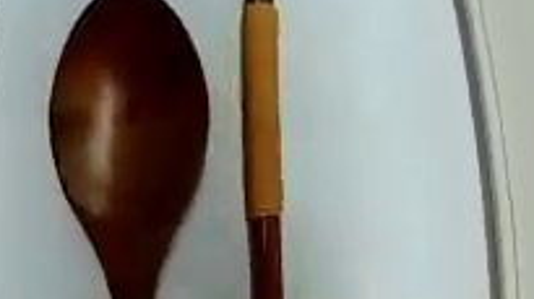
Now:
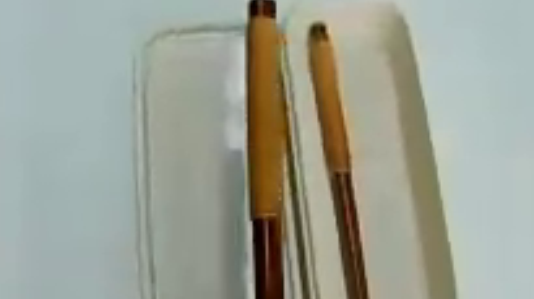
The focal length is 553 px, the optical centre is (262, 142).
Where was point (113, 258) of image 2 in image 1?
[448, 241]
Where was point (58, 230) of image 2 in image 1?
[363, 200]
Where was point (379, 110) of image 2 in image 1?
out of view
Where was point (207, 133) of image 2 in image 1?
out of view
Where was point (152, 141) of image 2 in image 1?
[488, 72]
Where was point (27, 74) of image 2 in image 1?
out of view
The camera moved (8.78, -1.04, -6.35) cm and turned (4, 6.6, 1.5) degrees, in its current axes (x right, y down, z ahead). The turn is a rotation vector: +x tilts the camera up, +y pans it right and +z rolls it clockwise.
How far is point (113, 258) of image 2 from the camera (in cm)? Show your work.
Match in image 1: (448, 241)
Lens distortion: too large to triangulate
Estimated depth ≈ 19.8 cm
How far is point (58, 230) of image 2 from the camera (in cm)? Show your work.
Match in image 1: (363, 200)
Lens distortion: too large to triangulate
Estimated depth ≈ 19.9 cm
